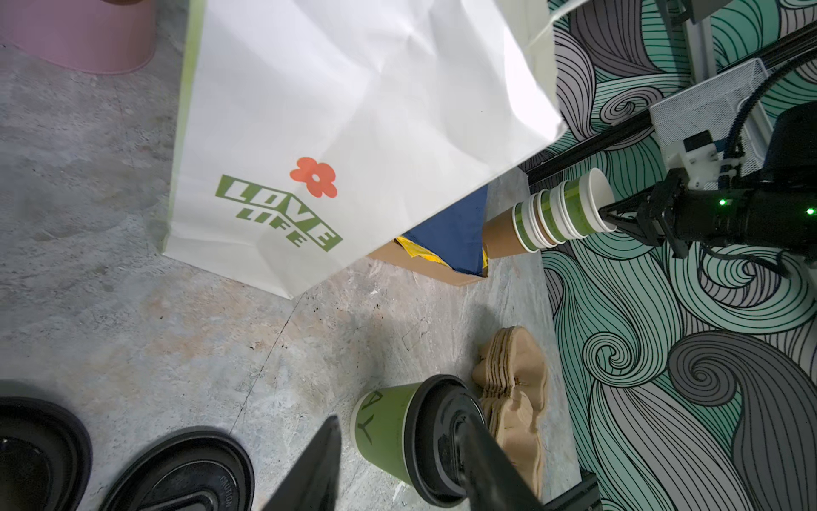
Q: Compared with panning left, does panning the camera right carry less or more chance of the black lid seen at (194,472) blocking the middle of the view?
(A) less
(B) more
A: A
Q: From the camera's view, which way should the gripper move to get away from the black lid seen at (194,472): right or left?
(A) left
(B) right
A: B
